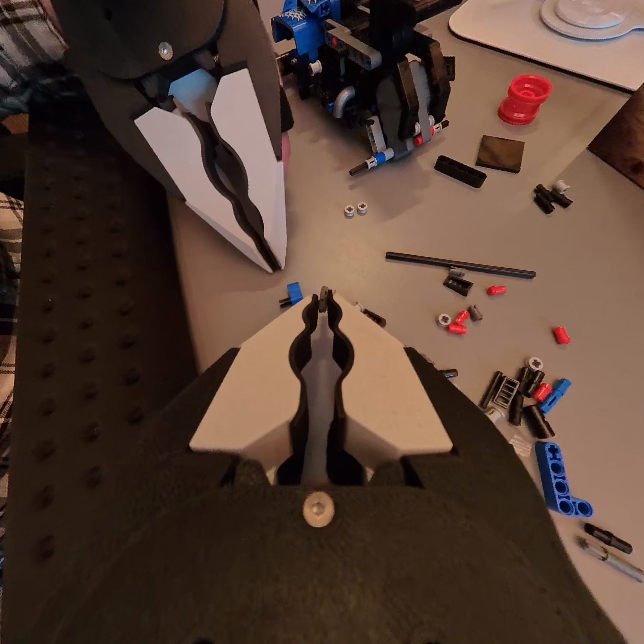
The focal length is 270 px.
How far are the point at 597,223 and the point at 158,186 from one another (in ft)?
1.085

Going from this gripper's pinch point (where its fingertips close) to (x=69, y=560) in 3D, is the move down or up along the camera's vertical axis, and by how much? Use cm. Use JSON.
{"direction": "down", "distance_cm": 12.1}

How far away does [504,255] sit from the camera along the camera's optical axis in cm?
18.5

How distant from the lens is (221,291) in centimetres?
18.9

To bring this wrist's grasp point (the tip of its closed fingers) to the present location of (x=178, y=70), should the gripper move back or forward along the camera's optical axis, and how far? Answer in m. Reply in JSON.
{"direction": "back", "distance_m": 0.020}

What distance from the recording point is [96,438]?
13.9cm

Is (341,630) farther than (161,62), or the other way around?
(161,62)

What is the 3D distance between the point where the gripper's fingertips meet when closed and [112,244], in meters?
0.151

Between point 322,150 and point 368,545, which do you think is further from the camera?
point 322,150

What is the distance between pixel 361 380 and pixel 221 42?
0.163m

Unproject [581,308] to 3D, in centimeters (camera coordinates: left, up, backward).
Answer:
(-16.2, 0.9, -16.9)

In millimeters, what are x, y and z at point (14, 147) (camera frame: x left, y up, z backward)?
(443, 252, -389)

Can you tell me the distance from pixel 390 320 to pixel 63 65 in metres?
0.288

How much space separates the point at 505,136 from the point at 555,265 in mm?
126

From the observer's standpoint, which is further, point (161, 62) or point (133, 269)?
point (133, 269)

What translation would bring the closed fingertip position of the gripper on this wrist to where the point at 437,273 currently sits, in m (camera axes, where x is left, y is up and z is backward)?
(-0.078, 0.018, -0.031)

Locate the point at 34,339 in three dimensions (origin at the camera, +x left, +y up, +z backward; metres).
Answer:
(0.171, -0.010, -0.161)

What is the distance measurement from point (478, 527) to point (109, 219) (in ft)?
0.831

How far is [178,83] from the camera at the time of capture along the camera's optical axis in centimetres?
14.2

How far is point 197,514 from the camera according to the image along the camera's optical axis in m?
0.048

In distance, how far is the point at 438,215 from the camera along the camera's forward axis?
0.201 m

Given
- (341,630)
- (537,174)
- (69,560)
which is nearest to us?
(341,630)

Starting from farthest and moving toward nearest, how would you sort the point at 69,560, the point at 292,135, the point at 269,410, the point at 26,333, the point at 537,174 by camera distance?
the point at 292,135
the point at 537,174
the point at 26,333
the point at 69,560
the point at 269,410

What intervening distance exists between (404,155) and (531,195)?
100mm

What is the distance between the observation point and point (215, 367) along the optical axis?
3.38 inches

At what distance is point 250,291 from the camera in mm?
187

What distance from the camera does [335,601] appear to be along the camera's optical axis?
40mm
